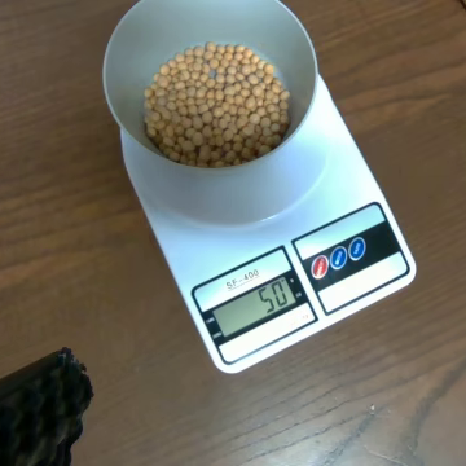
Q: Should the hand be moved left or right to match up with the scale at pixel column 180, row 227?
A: left
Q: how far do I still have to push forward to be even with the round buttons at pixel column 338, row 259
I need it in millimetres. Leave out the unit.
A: 180
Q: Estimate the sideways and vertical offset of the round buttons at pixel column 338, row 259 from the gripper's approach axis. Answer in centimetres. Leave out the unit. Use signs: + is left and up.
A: (-3.6, -7.0)
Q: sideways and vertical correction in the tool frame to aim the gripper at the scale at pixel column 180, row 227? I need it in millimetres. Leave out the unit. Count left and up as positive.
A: (70, -46)
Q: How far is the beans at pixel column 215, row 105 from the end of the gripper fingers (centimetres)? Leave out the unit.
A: 21.4
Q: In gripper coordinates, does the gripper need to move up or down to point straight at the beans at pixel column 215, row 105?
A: up
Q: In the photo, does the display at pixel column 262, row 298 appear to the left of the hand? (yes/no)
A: yes
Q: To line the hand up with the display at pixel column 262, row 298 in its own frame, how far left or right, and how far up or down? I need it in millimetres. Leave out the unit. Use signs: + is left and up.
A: (16, -89)
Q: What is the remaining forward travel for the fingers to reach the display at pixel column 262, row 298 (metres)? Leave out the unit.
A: 0.160
